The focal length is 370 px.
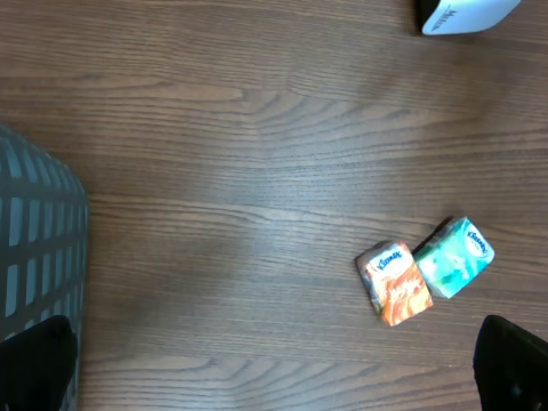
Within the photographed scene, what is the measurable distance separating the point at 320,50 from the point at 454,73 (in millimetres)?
157

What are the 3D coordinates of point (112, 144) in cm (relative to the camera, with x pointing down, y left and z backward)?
(-6.3, 16.7, -37.5)

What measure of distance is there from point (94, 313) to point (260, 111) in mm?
273

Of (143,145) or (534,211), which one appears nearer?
(143,145)

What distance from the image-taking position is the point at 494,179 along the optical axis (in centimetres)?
43.2

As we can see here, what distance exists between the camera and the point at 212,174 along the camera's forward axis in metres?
0.388

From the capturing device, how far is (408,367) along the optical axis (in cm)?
41.5

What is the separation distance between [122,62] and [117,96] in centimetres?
3.7

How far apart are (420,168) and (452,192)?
0.151ft

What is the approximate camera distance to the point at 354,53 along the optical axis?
0.412 m

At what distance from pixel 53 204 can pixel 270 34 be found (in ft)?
0.922

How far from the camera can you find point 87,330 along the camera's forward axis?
370mm

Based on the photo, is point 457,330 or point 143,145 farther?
point 457,330

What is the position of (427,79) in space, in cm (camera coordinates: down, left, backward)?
(-14.1, -17.2, -42.3)

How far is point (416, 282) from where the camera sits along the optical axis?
38.6cm

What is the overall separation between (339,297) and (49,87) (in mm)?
375

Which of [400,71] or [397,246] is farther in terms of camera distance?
[400,71]

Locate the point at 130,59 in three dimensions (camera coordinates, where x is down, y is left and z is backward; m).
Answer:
(-0.152, 0.150, -0.379)

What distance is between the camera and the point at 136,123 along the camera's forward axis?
379 millimetres

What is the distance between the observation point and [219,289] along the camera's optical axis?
1.273 feet

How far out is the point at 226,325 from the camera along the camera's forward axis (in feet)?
1.275
